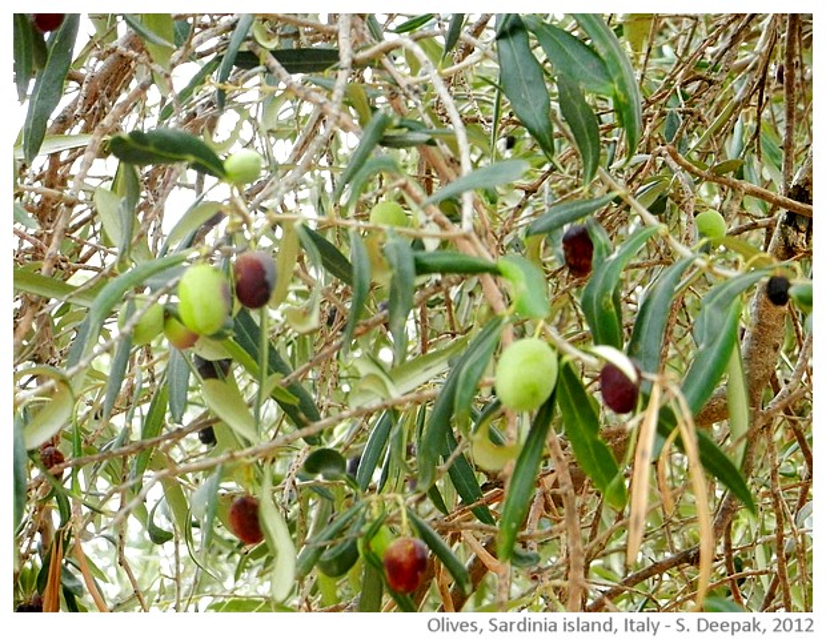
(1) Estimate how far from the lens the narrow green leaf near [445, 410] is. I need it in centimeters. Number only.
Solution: 54.7
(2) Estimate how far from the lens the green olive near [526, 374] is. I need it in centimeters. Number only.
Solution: 48.7
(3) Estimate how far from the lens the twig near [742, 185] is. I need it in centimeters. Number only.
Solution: 70.5
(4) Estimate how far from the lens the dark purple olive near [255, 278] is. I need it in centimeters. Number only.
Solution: 53.2
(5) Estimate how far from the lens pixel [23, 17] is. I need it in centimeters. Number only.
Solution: 60.4
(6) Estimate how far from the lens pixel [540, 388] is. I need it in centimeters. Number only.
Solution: 48.8
